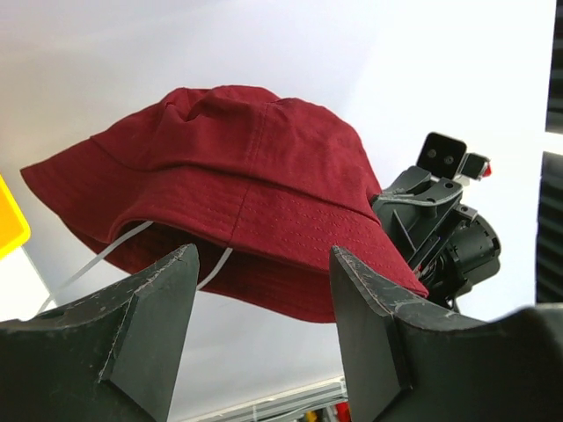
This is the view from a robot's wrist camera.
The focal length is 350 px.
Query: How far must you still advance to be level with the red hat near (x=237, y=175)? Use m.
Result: Approximately 0.060m.
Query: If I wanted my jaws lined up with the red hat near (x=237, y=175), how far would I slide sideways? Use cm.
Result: Left 1.7cm.
